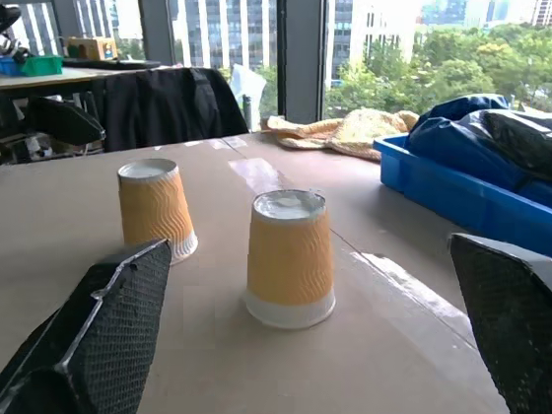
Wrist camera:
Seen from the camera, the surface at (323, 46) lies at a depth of 50.2 in.
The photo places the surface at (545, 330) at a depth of 2.6 in.
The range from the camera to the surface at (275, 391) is 9.2 in.
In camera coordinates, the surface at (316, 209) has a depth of 10.7 in.
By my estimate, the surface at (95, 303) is 2.6 in from the camera.
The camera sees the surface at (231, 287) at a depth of 12.8 in.
